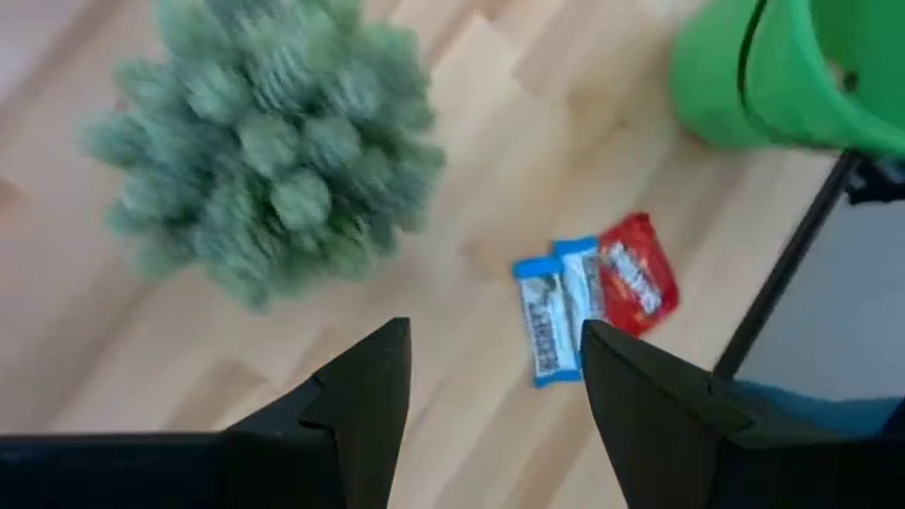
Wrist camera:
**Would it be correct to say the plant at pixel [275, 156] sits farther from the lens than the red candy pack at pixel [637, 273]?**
no

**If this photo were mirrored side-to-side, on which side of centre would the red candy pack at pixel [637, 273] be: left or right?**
left

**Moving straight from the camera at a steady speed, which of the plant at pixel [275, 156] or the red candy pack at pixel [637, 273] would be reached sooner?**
the plant

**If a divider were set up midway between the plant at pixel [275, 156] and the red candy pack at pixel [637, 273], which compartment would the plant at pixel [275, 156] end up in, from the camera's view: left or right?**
left

